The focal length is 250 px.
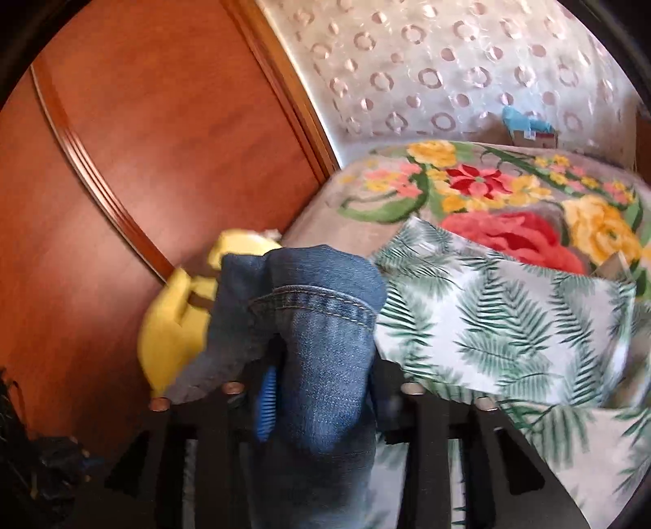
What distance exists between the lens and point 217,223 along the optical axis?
25.08 inches

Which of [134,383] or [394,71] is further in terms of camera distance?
[394,71]

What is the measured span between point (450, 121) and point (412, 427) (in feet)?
5.170

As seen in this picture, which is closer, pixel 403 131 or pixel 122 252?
pixel 122 252

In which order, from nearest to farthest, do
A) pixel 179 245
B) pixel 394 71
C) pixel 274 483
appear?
pixel 274 483 < pixel 179 245 < pixel 394 71

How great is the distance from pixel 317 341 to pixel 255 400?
0.032 m

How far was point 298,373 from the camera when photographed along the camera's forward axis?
0.087 m

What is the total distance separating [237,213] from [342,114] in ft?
3.844

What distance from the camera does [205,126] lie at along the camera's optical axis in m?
0.558

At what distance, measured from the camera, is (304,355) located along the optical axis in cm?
9.0

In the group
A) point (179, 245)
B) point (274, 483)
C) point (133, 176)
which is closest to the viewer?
point (274, 483)

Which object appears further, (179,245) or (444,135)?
(444,135)

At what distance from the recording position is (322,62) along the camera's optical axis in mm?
1149

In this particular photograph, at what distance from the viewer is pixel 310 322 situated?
3.73 inches

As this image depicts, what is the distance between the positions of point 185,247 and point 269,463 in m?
0.599

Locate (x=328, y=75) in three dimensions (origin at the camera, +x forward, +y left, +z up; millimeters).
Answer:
(1210, -28, 1202)

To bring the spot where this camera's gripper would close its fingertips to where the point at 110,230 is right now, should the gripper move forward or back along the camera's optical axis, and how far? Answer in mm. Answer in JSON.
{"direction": "forward", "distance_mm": 273}

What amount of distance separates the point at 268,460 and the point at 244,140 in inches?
31.75

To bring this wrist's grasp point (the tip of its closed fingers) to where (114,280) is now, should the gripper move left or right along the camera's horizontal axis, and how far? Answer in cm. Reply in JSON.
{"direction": "left", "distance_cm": 46.5}

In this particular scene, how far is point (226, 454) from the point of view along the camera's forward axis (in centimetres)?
4.7

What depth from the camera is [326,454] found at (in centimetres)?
7.4

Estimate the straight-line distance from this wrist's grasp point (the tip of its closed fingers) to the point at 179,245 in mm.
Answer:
558

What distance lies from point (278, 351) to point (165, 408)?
0.051 meters

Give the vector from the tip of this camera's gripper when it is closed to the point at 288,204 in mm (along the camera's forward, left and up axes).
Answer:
(741, 128, 270)

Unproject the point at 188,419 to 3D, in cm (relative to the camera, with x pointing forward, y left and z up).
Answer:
(6.2, 4.4, -4.8)

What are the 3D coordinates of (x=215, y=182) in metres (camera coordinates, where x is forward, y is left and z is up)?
(0.617, 0.300, 0.242)

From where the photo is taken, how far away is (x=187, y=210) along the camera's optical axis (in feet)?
1.828
